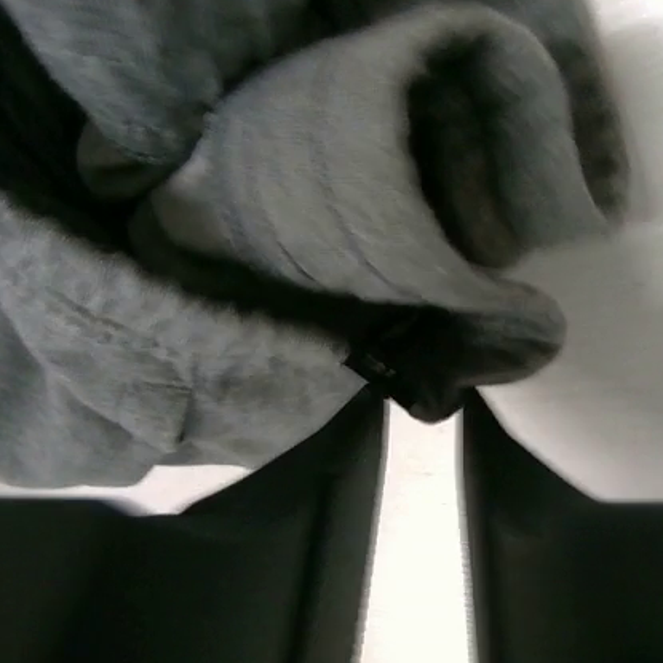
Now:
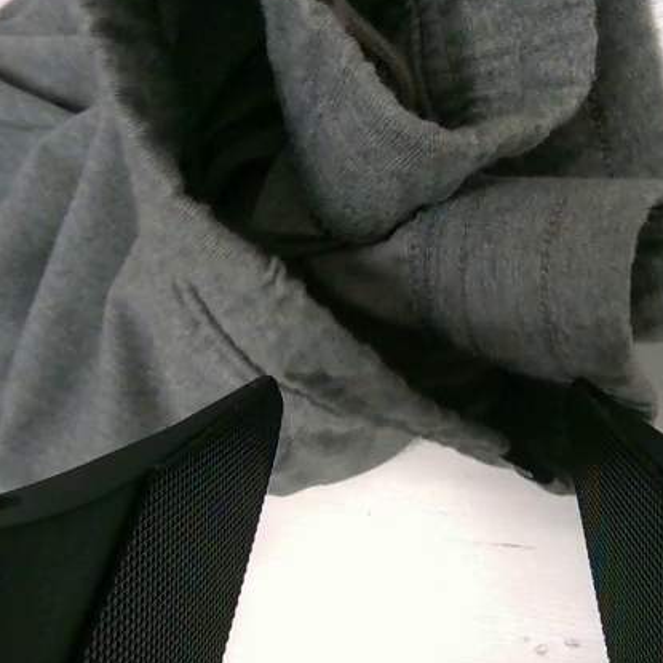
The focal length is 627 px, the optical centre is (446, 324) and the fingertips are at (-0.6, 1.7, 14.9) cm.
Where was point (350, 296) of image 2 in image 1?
[180, 234]
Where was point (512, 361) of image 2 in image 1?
[345, 286]
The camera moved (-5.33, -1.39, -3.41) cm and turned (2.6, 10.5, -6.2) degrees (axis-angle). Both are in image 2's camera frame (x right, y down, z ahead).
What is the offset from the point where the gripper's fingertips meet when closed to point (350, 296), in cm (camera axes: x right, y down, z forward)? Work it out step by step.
Match in image 1: (180, 234)
Lens distortion: small
Without the rotation = (180, 234) rotated by (-2.6, -10.5, 6.2) degrees = (45, 218)
Disparity in x = 45 − 350 = -305 px
Pixels from centre = 45 − 446 = -401 px
Depth = (focal length × move right − pixels from centre × move ahead) ÷ disparity = (627 × (-5.33) − (-401) × (-3.41)) ÷ (-305) = (-3341.91 − 1367.41) ÷ (-305) = -4709.32 ÷ (-305) = 15.4 cm
Right of the camera = (x − centre x) × depth ÷ focal length = (350 − 446) × 15.4 ÷ 627 = -2.4 cm
Down from the camera = (y − centre y) × depth ÷ focal length = (296 − 324) × 15.4 ÷ 627 = -0.7 cm
Offset = (right, down, depth) − fingertips = (-2.4, -0.7, 15.4) − (-0.6, 1.7, 14.9) = (-1.8, -2.4, 0.5) cm
Is that point where the fingertips would close? no
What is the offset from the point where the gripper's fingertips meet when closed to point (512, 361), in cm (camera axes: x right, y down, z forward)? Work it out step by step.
Match in image 1: (345, 286)
Lens distortion: small
Without the rotation = (345, 286) rotated by (-2.6, -10.5, 6.2) degrees = (226, 296)
Disparity in x = 226 − 512 = -286 px
Pixels from centre = 226 − 446 = -220 px
Depth = (focal length × move right − pixels from centre × move ahead) ÷ disparity = (627 × (-5.33) − (-220) × (-3.41)) ÷ (-286) = (-3341.91 − 750.2) ÷ (-286) = -4092.11 ÷ (-286) = 14.3 cm
Right of the camera = (x − centre x) × depth ÷ focal length = (512 − 446) × 14.3 ÷ 627 = 1.5 cm
Down from the camera = (y − centre y) × depth ÷ focal length = (361 − 324) × 14.3 ÷ 627 = 0.8 cm
Offset = (right, down, depth) − fingertips = (1.5, 0.8, 14.3) − (-0.6, 1.7, 14.9) = (2.1, -0.9, -0.6) cm
Is that point where the fingertips would close? maybe
